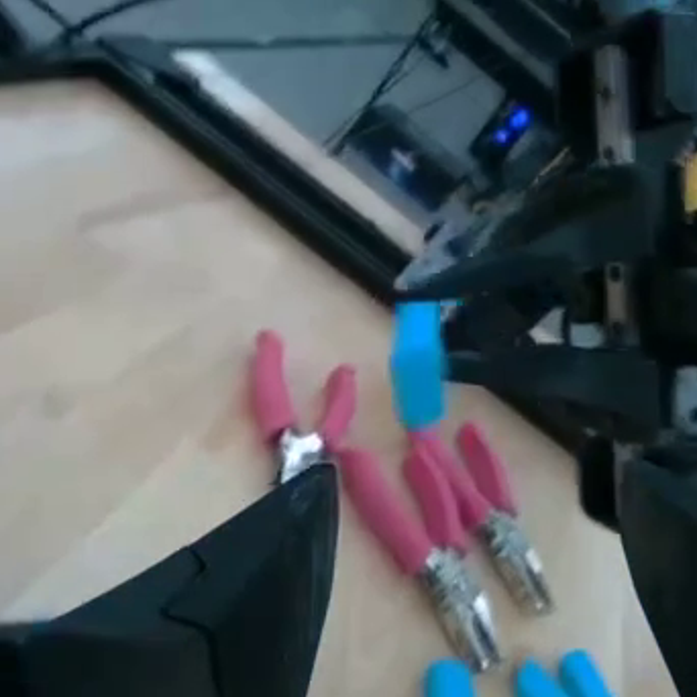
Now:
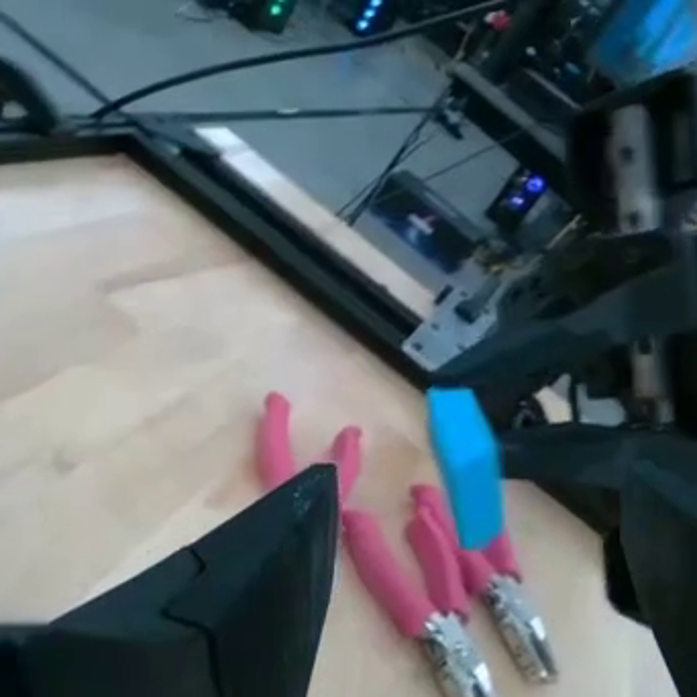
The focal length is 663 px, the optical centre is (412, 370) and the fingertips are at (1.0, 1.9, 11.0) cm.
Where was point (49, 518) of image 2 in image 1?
[42, 461]
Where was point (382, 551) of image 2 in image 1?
[380, 489]
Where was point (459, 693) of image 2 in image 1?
[458, 625]
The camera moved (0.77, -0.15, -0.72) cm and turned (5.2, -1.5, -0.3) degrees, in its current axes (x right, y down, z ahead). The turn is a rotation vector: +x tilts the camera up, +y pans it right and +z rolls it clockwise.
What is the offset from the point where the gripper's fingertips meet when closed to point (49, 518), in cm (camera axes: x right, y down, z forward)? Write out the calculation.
Same point in image 1: (42, 461)
Lens distortion: small
With the camera's turn undone = (42, 461) rotated by (-5.2, 1.5, 0.3) degrees = (58, 520)
Disparity in x = 58 - 49 = 9 px, too small to triangulate
Estimated depth ≈ 27.9 cm
Right of the camera = (x - centre x) × depth / focal length = (49 - 412) × 27.9 / 663 = -15.3 cm
Down from the camera = (y - centre y) × depth / focal length = (518 - 370) × 27.9 / 663 = 6.2 cm
From the fingertips = (right, down, depth) - fingertips = (-15.3, 6.2, 27.9) - (1.0, 1.9, 11.0) = (-16.3, 4.3, 16.9) cm
Would closing now pinch that exact spot? no
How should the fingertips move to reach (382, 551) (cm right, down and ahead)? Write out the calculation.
Same point in image 1: (380, 489)
Lens distortion: small
With the camera's turn undone = (380, 489) rotated by (-5.2, 1.5, 0.3) degrees = (396, 552)
Disparity in x = 396 - 382 = 14 px
Pixels from centre = 396 - 412 = -16 px
Depth = (focal length × move right - pixels from centre × move ahead) / disparity = (663 × 0.77 - (-16) × (-0.72)) / 14 = (510.51 - 11.52) / 14 = 498.99 / 14 = 35.6 cm
Right of the camera = (x - centre x) × depth / focal length = (382 - 412) × 35.6 / 663 = -1.6 cm
Down from the camera = (y - centre y) × depth / focal length = (551 - 370) × 35.6 / 663 = 9.7 cm
From the fingertips = (right, down, depth) - fingertips = (-1.6, 9.7, 35.6) - (1.0, 1.9, 11.0) = (-2.6, 7.8, 24.6) cm
Would closing now pinch that exact spot? no
